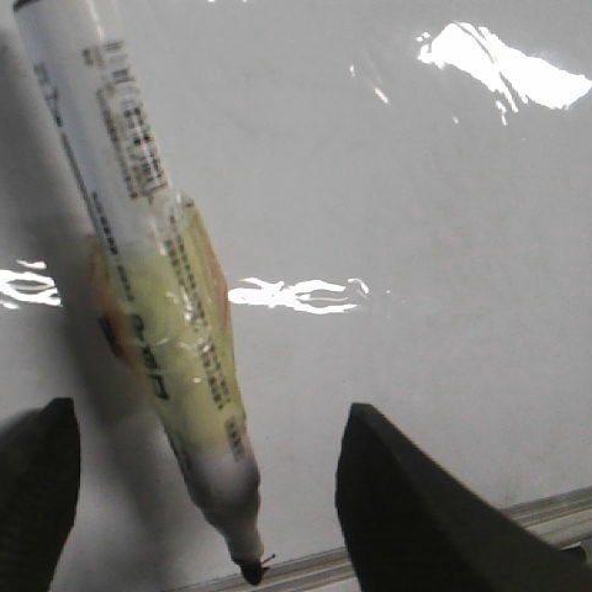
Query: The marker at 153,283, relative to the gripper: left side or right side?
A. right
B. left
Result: B
